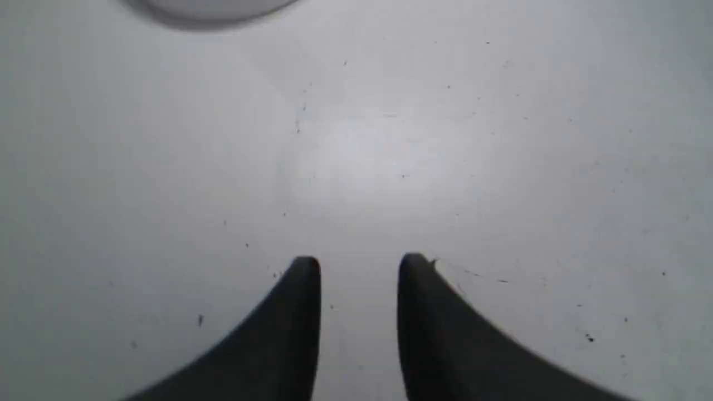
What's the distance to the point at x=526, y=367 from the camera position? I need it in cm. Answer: 7.0 centimetres
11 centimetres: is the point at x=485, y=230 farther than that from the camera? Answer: Yes
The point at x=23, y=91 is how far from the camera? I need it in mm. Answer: 290 millimetres
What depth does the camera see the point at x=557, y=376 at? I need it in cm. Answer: 6.8 centimetres
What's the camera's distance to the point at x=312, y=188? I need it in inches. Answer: 9.7 inches
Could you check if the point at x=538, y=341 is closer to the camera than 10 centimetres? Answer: No
